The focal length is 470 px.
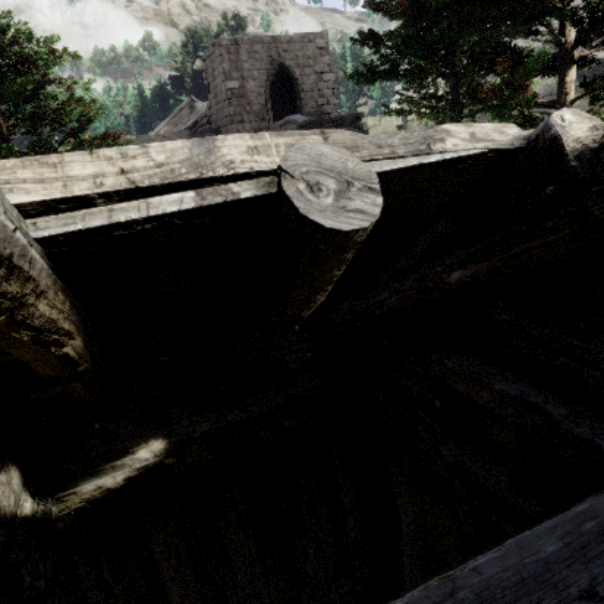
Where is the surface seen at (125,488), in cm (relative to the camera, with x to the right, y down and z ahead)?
(-114, 116, 319)

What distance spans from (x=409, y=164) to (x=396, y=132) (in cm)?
4692

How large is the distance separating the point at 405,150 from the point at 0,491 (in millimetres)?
2465

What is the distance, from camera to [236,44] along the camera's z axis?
21.6 m

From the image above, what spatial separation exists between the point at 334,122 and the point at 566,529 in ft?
73.6

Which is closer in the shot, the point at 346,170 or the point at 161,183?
the point at 161,183

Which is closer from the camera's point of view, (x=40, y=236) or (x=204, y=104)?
(x=40, y=236)

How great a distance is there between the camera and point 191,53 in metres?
55.4

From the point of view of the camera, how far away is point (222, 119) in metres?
24.1

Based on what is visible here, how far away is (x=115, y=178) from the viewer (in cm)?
107

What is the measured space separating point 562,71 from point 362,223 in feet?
26.7

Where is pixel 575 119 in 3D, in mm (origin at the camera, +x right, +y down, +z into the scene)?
(872, -594, 1453)

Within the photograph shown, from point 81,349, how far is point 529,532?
145 centimetres

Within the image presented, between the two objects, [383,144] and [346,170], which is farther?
[383,144]

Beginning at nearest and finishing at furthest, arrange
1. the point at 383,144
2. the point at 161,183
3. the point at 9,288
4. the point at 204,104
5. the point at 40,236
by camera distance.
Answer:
the point at 9,288 < the point at 40,236 < the point at 161,183 < the point at 383,144 < the point at 204,104

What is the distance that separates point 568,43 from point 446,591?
27.9 ft

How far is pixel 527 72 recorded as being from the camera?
5.65m

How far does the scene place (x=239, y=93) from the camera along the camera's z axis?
73.0ft

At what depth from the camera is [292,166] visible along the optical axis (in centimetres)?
118

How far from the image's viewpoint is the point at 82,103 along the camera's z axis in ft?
37.0

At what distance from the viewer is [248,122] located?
22.8 m

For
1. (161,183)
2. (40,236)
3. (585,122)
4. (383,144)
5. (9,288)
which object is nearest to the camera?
(9,288)

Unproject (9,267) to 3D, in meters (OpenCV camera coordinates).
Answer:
(-0.57, -0.08, 0.90)
